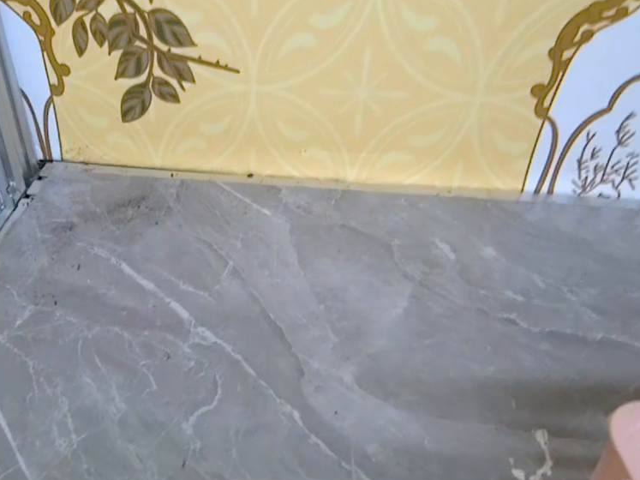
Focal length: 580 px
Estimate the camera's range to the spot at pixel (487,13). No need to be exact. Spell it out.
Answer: forty-seven centimetres
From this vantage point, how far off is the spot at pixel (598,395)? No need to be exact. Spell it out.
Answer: thirty-six centimetres
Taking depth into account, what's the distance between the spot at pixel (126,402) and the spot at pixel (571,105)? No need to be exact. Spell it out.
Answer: forty-one centimetres
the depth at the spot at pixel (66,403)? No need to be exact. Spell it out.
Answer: thirty-one centimetres
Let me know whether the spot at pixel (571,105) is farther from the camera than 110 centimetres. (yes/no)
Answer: no
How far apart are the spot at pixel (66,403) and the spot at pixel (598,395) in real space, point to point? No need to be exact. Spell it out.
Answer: thirty-one centimetres
